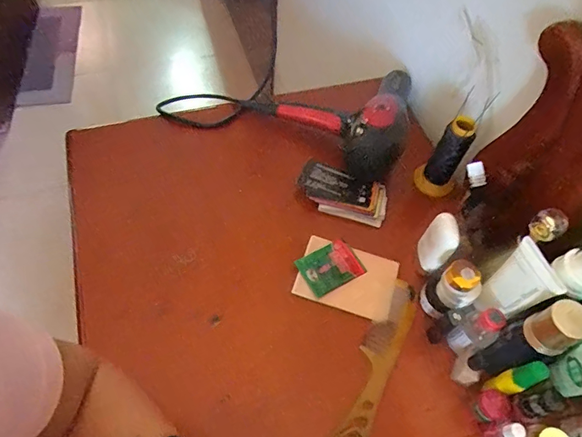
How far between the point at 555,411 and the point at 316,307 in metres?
0.266

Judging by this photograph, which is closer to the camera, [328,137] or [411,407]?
[411,407]

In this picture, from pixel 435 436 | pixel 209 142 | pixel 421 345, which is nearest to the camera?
pixel 435 436

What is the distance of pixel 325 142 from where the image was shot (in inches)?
26.89

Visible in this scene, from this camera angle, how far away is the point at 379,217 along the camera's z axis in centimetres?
59.7

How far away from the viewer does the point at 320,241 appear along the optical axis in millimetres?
573

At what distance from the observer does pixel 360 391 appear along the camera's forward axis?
1.575 ft

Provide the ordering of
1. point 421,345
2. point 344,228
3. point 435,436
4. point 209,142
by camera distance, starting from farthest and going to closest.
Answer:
point 209,142 → point 344,228 → point 421,345 → point 435,436

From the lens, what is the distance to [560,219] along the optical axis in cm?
42.7

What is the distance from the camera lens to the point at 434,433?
46.5 cm

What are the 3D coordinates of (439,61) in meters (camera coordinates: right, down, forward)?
(0.371, -0.392, 1.071)

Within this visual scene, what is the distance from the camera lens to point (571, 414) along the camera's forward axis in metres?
0.416

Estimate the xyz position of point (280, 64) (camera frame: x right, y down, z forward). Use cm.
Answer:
(-3.0, -45.0, 125.7)

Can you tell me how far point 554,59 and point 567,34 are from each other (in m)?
0.030

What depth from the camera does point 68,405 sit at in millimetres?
303

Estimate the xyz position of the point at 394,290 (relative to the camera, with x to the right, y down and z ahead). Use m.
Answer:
(0.130, 0.090, 0.541)

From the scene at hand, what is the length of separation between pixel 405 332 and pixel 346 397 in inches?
4.12

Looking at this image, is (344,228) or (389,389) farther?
(344,228)

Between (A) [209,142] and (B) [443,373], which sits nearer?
(B) [443,373]

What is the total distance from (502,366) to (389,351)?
118 mm

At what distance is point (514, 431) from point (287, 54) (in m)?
0.989

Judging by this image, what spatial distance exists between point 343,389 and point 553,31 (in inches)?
16.75

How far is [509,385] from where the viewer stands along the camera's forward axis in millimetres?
446
